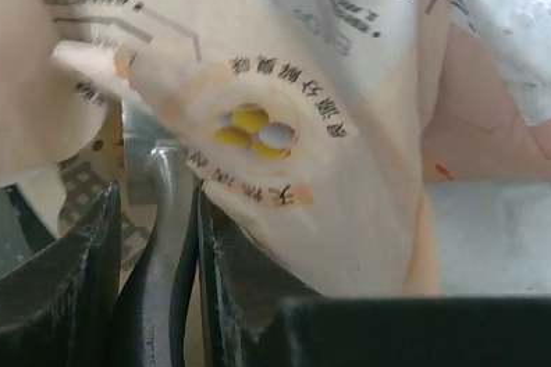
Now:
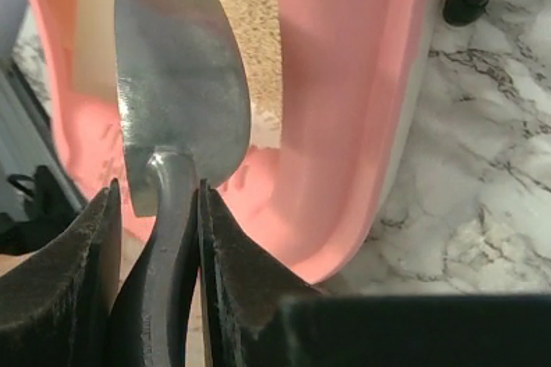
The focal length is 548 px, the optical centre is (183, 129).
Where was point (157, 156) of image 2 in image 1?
moved
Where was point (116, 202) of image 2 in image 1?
on the gripper
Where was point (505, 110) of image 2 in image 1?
out of view
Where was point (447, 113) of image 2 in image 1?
out of view
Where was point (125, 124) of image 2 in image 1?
moved
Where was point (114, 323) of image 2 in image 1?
on the gripper
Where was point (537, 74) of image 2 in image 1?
out of view
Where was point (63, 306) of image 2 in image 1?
on the gripper
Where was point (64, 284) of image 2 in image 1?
on the gripper
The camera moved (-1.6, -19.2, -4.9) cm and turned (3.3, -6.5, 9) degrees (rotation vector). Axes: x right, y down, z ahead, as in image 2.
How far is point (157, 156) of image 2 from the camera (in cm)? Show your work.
In image 1: it moved, so can't triangulate
Depth by eye ≈ 15.3 cm
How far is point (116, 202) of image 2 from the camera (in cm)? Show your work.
In image 1: it moves with the camera, so can't triangulate
Depth by eye ≈ 13.4 cm
